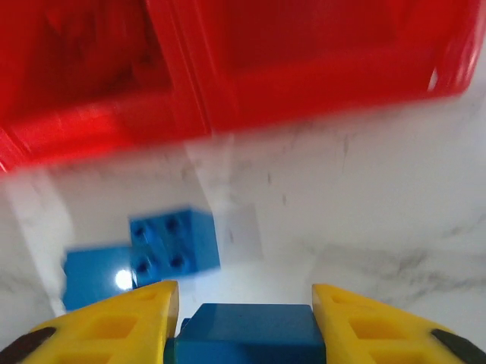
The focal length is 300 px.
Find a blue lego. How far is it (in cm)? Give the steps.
Pixel: (247, 334)
Endpoints: (179, 333), (320, 333)
Size in the image = 320 − 179 = 141 px
Actual size ≈ 4.0 cm
Depth = focal length × actual size / size in the image = 300 × 4.0 / 141 = 8.5 cm
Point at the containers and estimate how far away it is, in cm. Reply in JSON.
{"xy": [228, 84], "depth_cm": 13.5}
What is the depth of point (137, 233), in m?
0.137
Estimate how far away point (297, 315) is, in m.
0.091
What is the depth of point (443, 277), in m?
0.147
